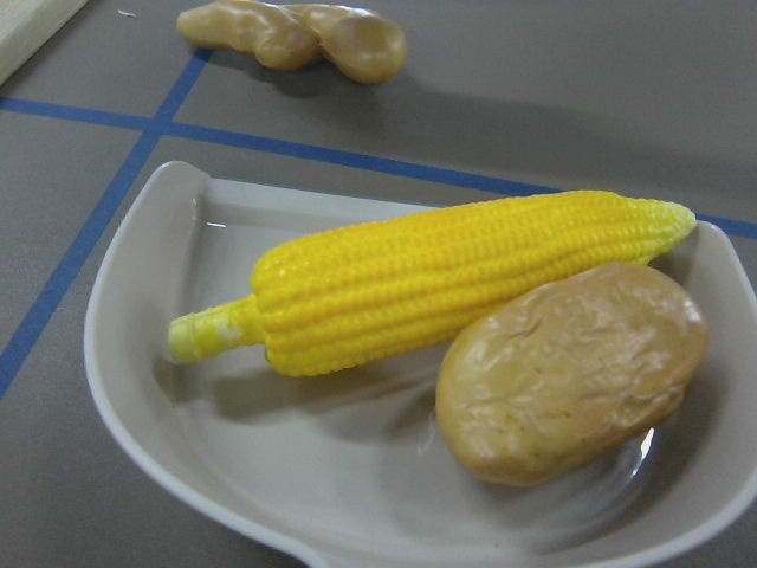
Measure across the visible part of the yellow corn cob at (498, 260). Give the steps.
Physical size ≈ 20.8 cm
Edge pixels: (169, 339), (692, 214)
Size in pixels = √((692 − 169)² + (339 − 214)²) = 538 px
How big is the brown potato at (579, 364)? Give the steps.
Physical size ≈ 8.8 cm
Edge pixels: (443, 437), (694, 304)
Size in pixels = √((694 − 443)² + (437 − 304)²) = 284 px
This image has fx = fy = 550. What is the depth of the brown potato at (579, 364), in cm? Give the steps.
Distance from the camera = focal length × physical size ÷ size in pixels = 550 × 8.8 ÷ 284 = 17.0 cm
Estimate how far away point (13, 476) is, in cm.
18.9
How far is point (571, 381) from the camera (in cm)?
15.7
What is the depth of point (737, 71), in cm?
32.8
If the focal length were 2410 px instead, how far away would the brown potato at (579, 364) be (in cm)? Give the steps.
Distance from the camera = focal length × physical size ÷ size in pixels = 2410 × 8.8 ÷ 284 = 74.7 cm
